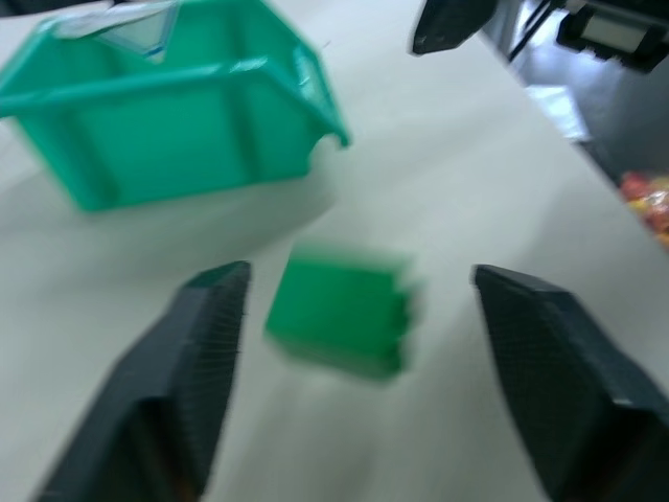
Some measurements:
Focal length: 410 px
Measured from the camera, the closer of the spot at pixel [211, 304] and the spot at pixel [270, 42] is the spot at pixel [211, 304].
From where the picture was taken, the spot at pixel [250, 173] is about 249 millimetres away.
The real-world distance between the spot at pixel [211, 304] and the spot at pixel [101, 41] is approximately 279 millimetres.
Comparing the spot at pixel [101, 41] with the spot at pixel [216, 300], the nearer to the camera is the spot at pixel [216, 300].
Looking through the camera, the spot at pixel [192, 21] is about 276 millimetres away.
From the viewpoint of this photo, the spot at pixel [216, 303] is 76 millimetres away.
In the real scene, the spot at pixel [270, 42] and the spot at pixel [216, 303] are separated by 269 millimetres, point to point.
